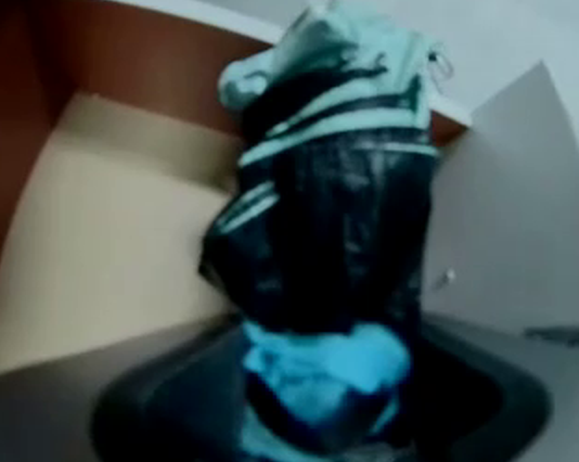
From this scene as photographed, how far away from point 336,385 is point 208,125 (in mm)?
174

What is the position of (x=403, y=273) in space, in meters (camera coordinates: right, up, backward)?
(0.032, -0.013, -0.076)

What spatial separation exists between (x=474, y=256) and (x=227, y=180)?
0.159 m

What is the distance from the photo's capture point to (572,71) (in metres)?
0.670

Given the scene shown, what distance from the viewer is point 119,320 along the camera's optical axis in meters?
0.158

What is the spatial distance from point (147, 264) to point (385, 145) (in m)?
0.155

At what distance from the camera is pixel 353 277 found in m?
0.073

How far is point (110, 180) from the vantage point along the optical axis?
167 millimetres

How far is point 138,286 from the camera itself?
16.4cm

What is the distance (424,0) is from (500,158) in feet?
4.050

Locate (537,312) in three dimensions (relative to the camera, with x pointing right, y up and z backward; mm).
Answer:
(101, -39, -92)

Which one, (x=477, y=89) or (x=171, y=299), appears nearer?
(x=171, y=299)

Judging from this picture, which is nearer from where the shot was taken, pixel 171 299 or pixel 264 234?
pixel 264 234

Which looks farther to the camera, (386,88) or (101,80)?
(101,80)

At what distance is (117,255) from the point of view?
0.163 m

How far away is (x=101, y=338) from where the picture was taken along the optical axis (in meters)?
0.153

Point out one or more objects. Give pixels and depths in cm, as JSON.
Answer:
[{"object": "folded black fabric umbrella", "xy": [327, 240], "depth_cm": 7.3}]

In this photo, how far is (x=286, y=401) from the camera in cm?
7.6
